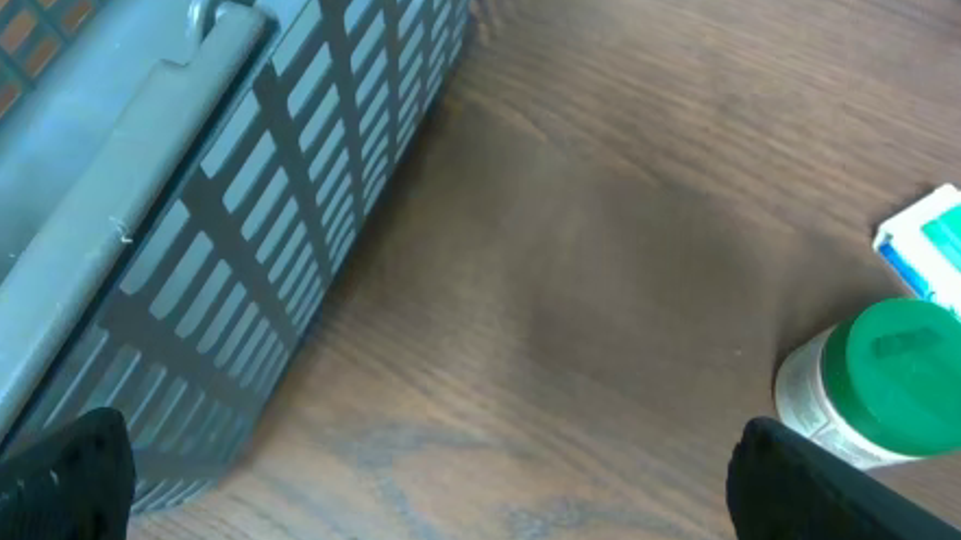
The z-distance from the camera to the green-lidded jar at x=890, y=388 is 0.297 m.
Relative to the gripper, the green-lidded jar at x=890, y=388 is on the right.
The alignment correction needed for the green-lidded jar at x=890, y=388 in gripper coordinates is 0.194 m right and 0.127 m down.
